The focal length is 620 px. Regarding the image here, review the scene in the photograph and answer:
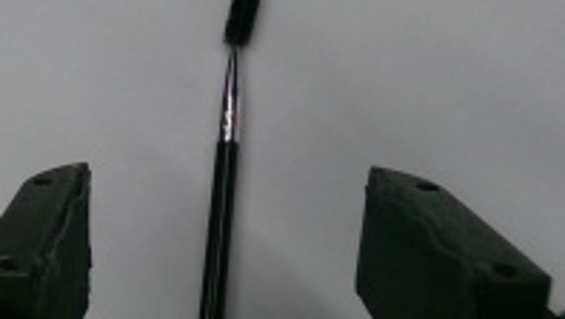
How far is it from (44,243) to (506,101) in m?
0.13

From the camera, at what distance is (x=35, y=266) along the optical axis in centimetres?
6.9

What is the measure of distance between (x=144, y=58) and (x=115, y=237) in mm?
52

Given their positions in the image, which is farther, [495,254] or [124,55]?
[124,55]

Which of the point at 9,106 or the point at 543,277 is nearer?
the point at 543,277

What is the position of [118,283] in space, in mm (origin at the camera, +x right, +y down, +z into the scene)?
(-40, 30, 146)

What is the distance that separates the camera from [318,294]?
147 millimetres

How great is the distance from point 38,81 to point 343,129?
8.4 cm

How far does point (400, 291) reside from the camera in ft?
0.30

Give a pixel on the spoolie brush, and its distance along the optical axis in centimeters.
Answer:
[218, 234], 14.7 centimeters

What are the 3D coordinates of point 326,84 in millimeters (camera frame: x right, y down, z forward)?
(11, -20, 168)

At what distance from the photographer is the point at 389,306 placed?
3.74 inches

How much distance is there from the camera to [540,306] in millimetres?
76

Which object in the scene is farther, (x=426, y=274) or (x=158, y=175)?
(x=158, y=175)

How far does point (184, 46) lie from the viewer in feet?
0.56

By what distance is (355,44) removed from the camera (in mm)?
172

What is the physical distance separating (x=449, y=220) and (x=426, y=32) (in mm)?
97

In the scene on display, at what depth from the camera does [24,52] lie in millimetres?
168
